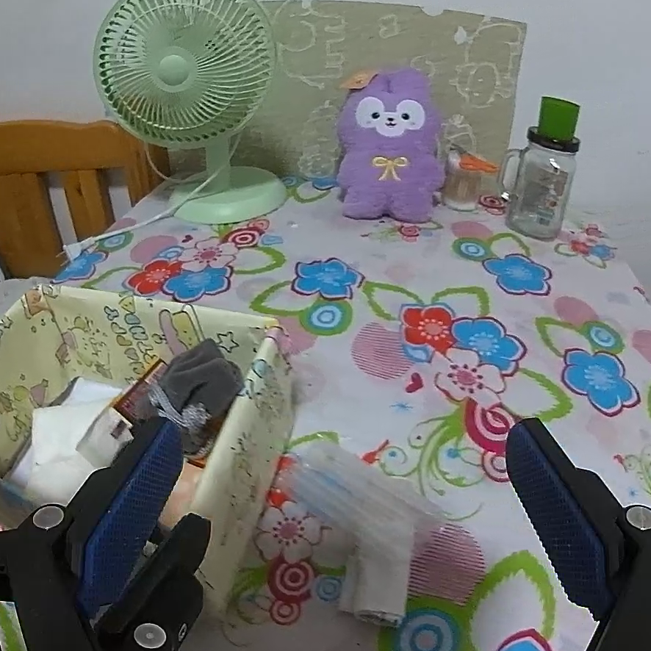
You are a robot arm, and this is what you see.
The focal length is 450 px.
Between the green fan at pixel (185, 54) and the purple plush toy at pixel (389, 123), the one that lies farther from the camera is the purple plush toy.
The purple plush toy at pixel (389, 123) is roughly 12.6cm across.
